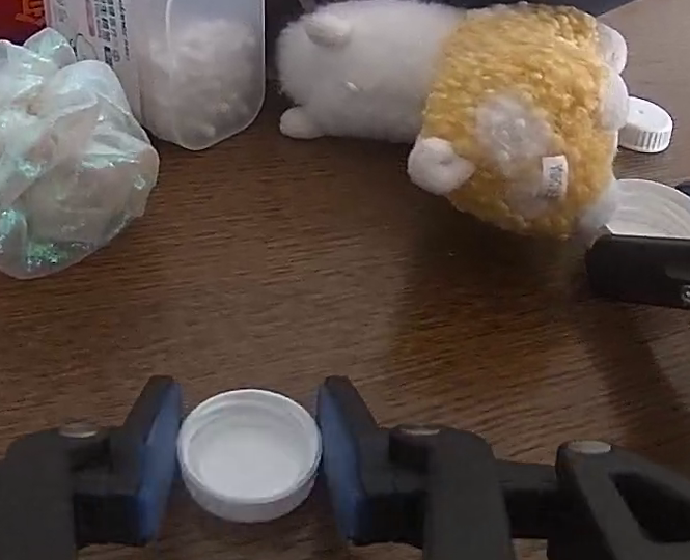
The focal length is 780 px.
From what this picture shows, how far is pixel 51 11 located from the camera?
0.864 ft

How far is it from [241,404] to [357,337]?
2.32 inches

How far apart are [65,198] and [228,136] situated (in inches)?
3.44

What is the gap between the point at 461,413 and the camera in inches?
7.12

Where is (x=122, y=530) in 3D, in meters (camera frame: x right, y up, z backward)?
(-0.030, -0.035, -0.100)

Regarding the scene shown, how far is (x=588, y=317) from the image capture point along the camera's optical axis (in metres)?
0.21

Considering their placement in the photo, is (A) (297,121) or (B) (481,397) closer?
(B) (481,397)

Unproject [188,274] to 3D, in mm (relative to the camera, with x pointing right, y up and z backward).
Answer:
(-43, 1, -211)

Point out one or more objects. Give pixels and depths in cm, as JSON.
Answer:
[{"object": "tabletop", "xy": [360, 324], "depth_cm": 20.1}, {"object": "small white cap", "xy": [247, 449], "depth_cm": 14.0}]

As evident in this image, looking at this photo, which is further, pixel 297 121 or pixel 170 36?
pixel 297 121

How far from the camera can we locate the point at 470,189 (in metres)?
0.19

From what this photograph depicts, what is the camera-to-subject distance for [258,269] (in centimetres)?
21.5

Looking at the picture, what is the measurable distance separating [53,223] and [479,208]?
4.35 inches

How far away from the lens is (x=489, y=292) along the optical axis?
0.21 meters

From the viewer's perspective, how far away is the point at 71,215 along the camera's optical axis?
0.19 meters

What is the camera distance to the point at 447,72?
0.20 meters

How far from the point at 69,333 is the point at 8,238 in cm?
2.9

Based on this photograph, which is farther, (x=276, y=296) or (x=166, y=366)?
(x=276, y=296)
